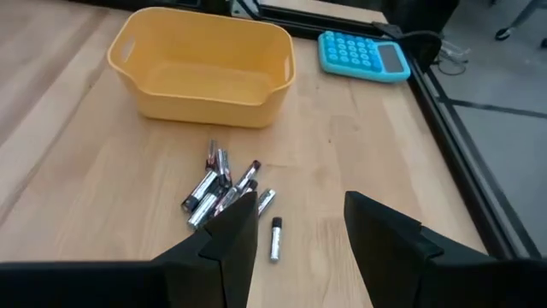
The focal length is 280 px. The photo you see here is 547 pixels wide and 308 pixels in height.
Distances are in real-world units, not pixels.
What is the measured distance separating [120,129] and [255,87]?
0.188 meters

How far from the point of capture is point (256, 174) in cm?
32.0

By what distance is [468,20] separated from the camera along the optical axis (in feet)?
10.051

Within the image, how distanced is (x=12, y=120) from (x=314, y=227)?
0.359m

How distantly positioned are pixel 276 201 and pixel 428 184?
20.0 centimetres

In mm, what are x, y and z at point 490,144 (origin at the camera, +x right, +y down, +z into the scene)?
(1390, -74, 1771)

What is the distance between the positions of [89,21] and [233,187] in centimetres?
40.1

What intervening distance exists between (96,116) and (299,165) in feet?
0.832

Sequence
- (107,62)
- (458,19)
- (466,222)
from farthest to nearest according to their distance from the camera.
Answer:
(458,19)
(107,62)
(466,222)

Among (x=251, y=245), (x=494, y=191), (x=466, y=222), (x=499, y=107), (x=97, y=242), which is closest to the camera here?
(x=251, y=245)

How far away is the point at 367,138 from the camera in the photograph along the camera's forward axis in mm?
387

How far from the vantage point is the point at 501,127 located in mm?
1911

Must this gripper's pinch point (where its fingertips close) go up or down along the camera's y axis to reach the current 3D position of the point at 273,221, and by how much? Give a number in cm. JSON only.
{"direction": "down", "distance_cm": 4.7}

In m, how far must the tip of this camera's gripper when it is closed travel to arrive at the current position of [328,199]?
0.214

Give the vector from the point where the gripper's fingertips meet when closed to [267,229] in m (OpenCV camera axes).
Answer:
(-0.017, 0.056, 0.171)

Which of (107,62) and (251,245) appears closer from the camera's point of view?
(251,245)

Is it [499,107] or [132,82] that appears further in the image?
[499,107]

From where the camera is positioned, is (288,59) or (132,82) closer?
(132,82)

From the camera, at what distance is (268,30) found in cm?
37.8

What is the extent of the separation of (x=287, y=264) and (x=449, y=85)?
2.417m

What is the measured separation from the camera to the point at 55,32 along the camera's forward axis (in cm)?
42.4

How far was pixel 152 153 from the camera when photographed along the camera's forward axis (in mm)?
315

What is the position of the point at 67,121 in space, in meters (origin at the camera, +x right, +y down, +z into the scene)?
(-0.243, -0.040, 0.323)

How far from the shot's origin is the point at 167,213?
275mm

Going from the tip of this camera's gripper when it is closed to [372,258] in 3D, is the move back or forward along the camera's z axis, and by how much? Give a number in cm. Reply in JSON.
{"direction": "back", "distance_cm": 2.8}

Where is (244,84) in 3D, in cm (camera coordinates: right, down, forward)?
(-4.5, -10.6, 41.3)

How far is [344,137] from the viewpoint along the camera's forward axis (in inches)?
15.00
